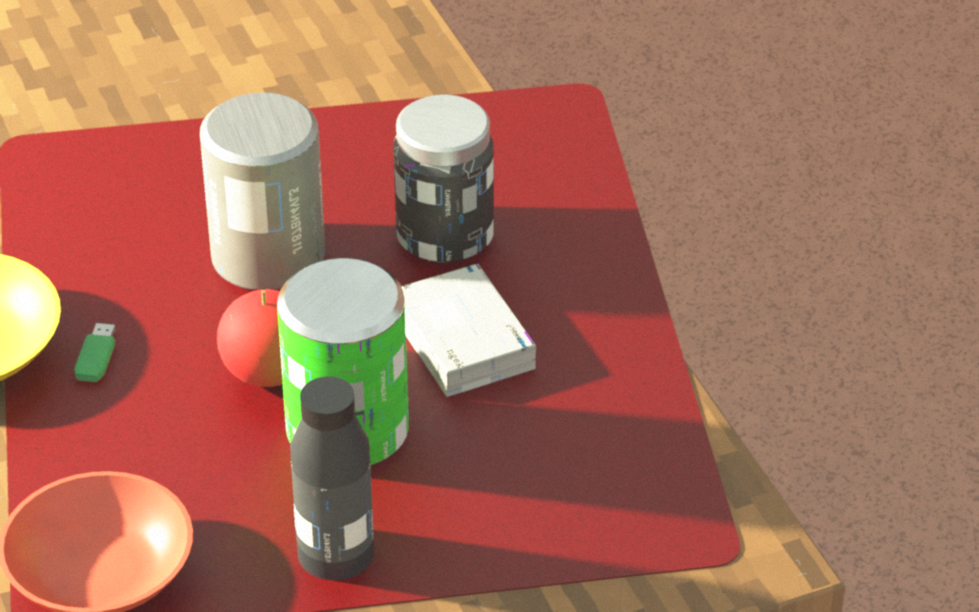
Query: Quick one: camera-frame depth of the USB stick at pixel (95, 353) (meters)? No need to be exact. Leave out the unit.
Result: 1.7
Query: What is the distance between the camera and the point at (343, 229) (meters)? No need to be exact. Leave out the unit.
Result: 1.8
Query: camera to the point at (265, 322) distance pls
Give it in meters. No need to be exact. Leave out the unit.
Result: 1.6
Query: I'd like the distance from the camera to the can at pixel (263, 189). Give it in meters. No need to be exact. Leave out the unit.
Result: 1.7
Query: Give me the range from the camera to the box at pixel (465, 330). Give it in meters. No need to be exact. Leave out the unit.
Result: 1.7
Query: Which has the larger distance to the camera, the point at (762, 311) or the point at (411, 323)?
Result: point at (762, 311)
